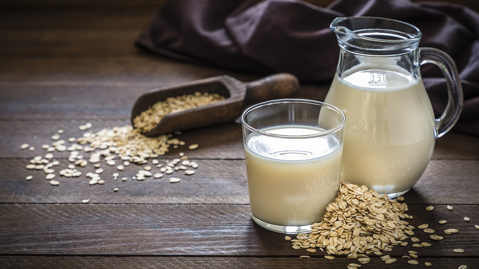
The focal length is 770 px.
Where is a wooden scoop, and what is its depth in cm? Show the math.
Pixel: (216, 109)
Edges: (131, 117), (298, 83)
Size in pixels = √((298 - 131)² + (117 - 83)²) = 170 px
Physical size ≈ 18.5 cm
Depth = focal length × physical size / size in pixels = 770 × 18.5 / 170 = 83.8 cm
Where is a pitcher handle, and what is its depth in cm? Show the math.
Pixel: (451, 87)
Edges: (438, 50), (452, 126)
Size in pixels = √((452 - 438)² + (126 - 50)²) = 77 px
Physical size ≈ 6.6 cm
Depth = focal length × physical size / size in pixels = 770 × 6.6 / 77 = 66.0 cm
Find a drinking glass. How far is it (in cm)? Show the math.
Pixel: (292, 161)
Edges: (287, 233), (296, 99)
Size in pixels = √((296 - 287)² + (233 - 99)²) = 134 px
Physical size ≈ 10.5 cm
Depth = focal length × physical size / size in pixels = 770 × 10.5 / 134 = 60.3 cm
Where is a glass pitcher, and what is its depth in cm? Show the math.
Pixel: (387, 102)
Edges: (380, 18), (396, 196)
Size in pixels = √((396 - 380)² + (196 - 18)²) = 179 px
Physical size ≈ 14.6 cm
Depth = focal length × physical size / size in pixels = 770 × 14.6 / 179 = 62.8 cm
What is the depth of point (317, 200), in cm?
60.7
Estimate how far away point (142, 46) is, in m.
1.116
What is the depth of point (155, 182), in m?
0.716
